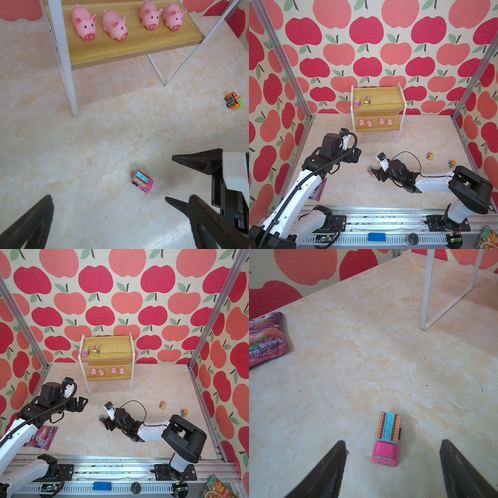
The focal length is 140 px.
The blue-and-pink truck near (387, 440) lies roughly 6.1 centimetres from the fingertips.
